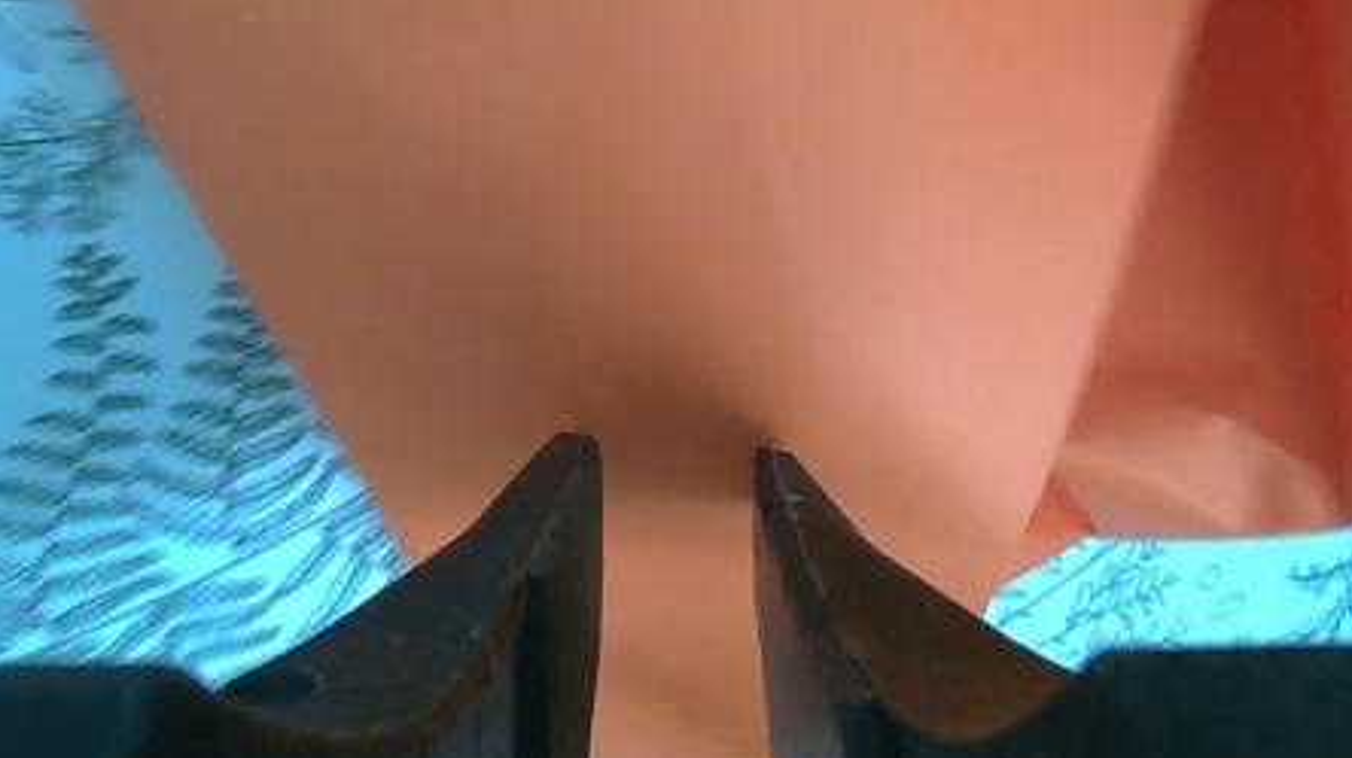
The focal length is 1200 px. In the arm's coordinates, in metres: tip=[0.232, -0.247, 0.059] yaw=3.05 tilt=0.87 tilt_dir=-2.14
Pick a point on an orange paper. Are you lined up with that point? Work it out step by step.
Orange paper: pixel (686, 22)
Where the gripper would land if lowered straight down: (578, 421)
Error right in the picture ≈ 0.013 m
Error up in the picture ≈ 0.057 m
Picture right, in the arm's axes = (cos(yaw), sin(yaw)) = (cos(3.05), sin(3.05)) = (-0.996, 0.091)
Picture up, in the arm's axes = (-sin(yaw), cos(yaw)) = (-0.091, -0.996)
Move = error right * picture right + error up * picture up = 0.013 * (-0.996, 0.091) + 0.057 * (-0.091, -0.996) = (-0.018, -0.056) m
Target = tip + move = (0.232, -0.247) + (-0.018, -0.056) = (0.214, -0.303) m
Length of the move = sqrt((-0.018)^2 + (-0.056)^2) = 0.059 m
Lined up (within 0.02 m)? 0.059 >= 0.02, so no
